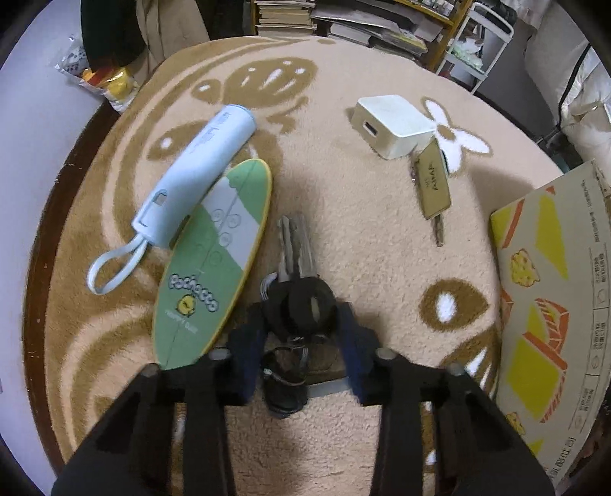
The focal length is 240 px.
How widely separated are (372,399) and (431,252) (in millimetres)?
104

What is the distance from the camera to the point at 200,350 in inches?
4.38

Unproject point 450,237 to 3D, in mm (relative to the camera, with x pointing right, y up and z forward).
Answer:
(102, 8, 139)

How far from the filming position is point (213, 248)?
5.02 inches

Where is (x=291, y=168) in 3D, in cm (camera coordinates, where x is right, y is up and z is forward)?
(-0.7, 5.1, 14.3)

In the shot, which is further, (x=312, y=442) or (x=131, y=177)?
(x=131, y=177)

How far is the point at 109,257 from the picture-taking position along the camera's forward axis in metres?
0.094

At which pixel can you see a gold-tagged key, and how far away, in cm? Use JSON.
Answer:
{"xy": [433, 181], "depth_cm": 12.9}

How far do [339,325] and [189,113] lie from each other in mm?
199

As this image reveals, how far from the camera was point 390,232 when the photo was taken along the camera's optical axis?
0.135 meters

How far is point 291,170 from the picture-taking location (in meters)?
0.143

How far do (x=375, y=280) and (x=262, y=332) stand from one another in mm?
69

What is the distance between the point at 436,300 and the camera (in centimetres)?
12.7

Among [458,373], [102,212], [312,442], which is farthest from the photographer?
[102,212]

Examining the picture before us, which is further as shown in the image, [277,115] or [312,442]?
[277,115]

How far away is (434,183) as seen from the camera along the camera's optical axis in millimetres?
129

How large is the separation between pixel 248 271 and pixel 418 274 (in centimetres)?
9.9

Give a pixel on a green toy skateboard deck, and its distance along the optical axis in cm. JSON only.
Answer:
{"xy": [214, 267], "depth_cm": 12.4}

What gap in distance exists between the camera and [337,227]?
0.133 metres

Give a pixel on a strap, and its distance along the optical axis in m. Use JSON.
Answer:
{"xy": [135, 259], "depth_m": 0.118}

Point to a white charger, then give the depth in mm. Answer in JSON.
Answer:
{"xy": [393, 124], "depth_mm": 132}
